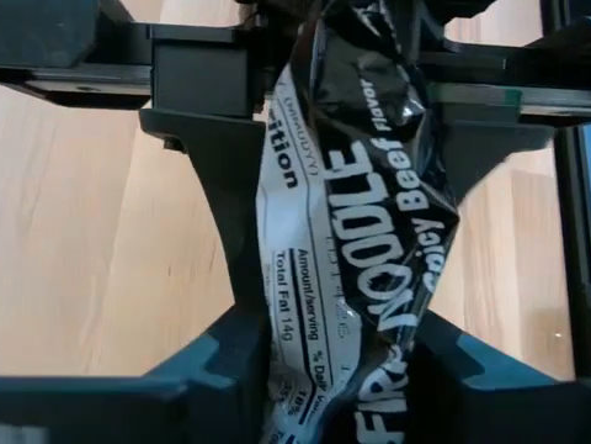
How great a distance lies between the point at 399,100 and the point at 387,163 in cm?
1.3

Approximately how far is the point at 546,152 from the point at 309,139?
330 millimetres

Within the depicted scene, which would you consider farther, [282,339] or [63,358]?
[63,358]

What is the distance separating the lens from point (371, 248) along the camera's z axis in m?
0.07

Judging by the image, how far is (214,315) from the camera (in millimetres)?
234

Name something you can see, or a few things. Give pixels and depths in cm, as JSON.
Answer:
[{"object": "dark Fire Noodle packet", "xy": [363, 211], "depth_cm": 7.3}]

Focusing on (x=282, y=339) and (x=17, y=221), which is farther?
(x=17, y=221)

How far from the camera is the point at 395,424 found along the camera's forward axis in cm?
7.1

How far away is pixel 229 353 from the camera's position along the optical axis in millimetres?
65

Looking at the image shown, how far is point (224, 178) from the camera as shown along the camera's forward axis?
102 millimetres

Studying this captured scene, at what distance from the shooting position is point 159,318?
22.5 centimetres

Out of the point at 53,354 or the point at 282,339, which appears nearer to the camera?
the point at 282,339

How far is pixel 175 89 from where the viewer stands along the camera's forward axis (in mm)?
95

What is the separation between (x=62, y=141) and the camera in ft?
0.77

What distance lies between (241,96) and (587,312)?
317 millimetres

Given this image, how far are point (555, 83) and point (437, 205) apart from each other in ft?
0.22

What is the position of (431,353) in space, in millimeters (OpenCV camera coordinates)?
(23, 22, 67)

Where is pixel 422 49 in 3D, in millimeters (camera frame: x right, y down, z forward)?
(34, -45, 107)
